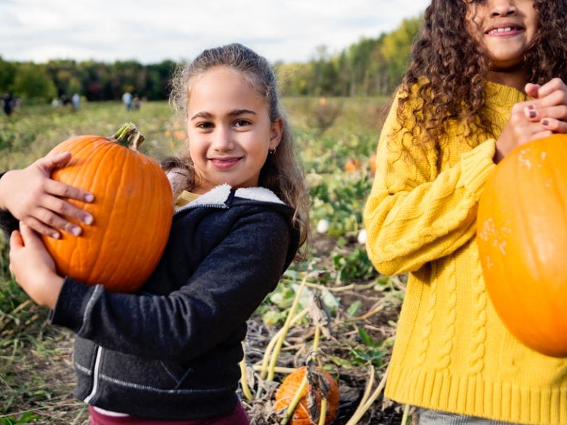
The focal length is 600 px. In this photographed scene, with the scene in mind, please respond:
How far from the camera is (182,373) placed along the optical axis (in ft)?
4.70

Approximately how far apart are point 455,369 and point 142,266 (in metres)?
0.81

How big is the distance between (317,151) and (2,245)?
5647mm

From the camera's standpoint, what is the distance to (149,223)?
4.66ft

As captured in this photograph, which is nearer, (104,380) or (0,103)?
(104,380)

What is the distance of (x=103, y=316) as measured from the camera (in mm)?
1214

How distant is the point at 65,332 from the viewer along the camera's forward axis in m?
3.62

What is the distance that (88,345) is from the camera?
150cm

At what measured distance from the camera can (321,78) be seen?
4973 cm

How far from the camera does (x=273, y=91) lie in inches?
68.3

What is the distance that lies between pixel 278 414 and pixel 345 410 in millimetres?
358

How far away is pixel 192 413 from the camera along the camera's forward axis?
57.4 inches

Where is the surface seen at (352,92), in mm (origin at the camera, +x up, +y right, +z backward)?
(9945, 5755, -49590)

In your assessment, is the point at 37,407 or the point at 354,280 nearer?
the point at 37,407

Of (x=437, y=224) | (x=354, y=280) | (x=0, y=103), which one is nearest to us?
(x=437, y=224)

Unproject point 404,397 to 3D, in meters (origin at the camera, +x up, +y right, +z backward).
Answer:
(-0.48, 0.32, -1.57)

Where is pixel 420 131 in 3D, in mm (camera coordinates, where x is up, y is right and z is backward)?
(220, 374, -1631)

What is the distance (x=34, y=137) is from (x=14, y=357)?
9589 mm

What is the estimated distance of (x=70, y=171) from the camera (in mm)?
1401

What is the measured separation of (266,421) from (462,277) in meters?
1.29

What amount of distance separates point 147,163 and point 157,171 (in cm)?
3

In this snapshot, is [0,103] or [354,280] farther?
[0,103]

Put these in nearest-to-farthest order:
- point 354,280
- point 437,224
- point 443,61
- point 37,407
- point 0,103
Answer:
point 437,224
point 443,61
point 37,407
point 354,280
point 0,103
